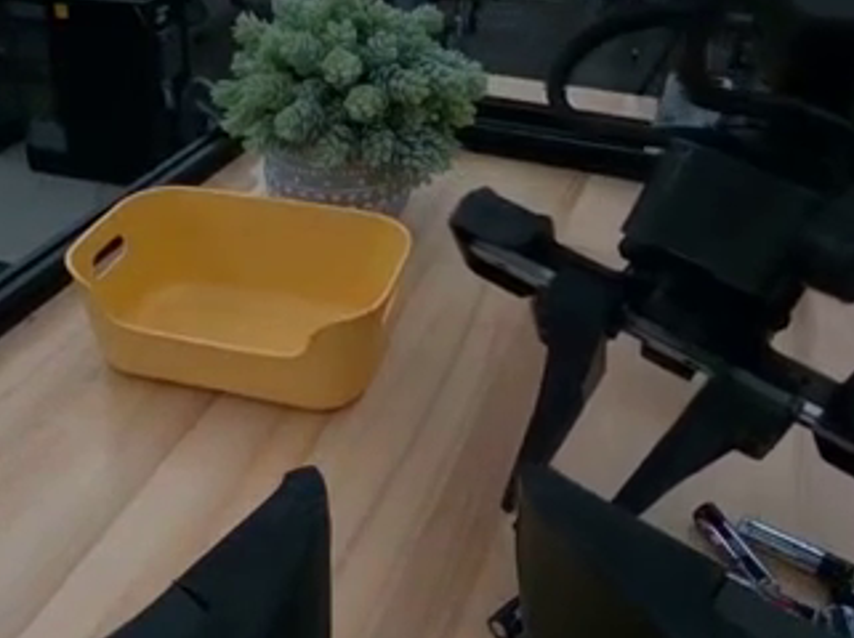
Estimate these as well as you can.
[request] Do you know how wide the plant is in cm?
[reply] 9.7 cm
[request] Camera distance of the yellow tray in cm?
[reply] 47.9 cm
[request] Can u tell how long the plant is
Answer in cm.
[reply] 14.2 cm
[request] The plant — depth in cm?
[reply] 46.3 cm
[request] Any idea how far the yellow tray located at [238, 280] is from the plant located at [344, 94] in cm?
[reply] 11.6 cm
